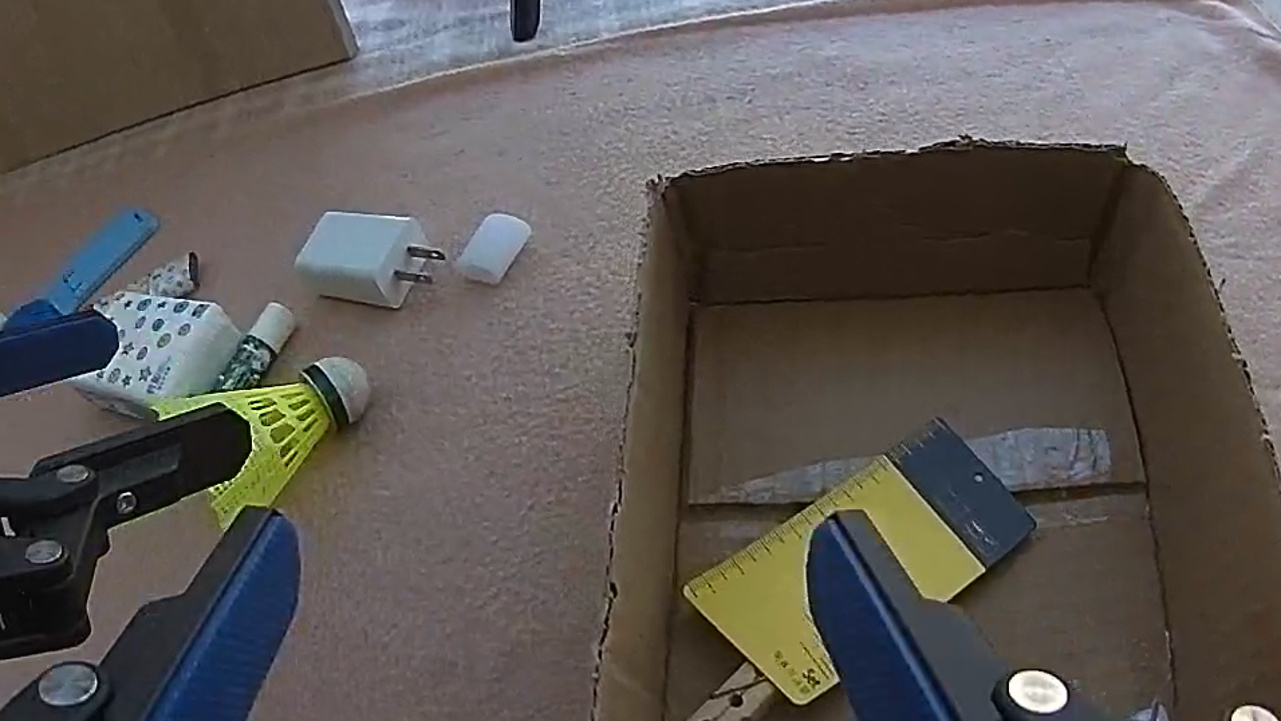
Scanning the photo from the right edge inward, does the wooden clothespin show up later than the shuttlecock?
no
A vertical partition drawn in the image halfway between the yellow ruler card at pixel x=749, y=597 and the shuttlecock splits the picture in two. Which part holds the yellow ruler card at pixel x=749, y=597: left or right?
right
For a time-of-flight sensor at the lens, would the white charger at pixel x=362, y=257 or the yellow ruler card at pixel x=749, y=597 return its echo later? Answer the white charger or the yellow ruler card at pixel x=749, y=597.
the white charger
If the box drawn around the yellow ruler card at pixel x=749, y=597 is expanded until it covers the white charger too, which vertical edge of the box stays where it was, the right or left one?
right
Which of the yellow ruler card at pixel x=749, y=597 or the white charger could the wrist camera touch with a longer straight move?
the white charger
Seen from the camera, which direction should I sweep my arm to get from the white charger over to the wooden clothespin: right or left?
right
